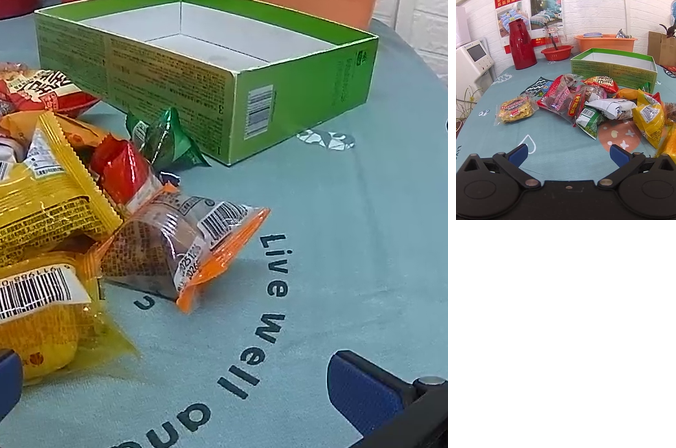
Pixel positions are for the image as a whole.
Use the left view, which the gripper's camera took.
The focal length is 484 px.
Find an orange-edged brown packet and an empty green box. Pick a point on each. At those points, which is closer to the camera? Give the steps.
Orange-edged brown packet: at (182, 244), depth: about 20.9 cm
Empty green box: at (208, 73), depth: about 30.4 cm
Depths: 20.9 < 30.4
Answer: orange-edged brown packet
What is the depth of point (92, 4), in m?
0.49
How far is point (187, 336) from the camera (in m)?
0.22
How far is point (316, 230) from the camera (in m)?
0.28
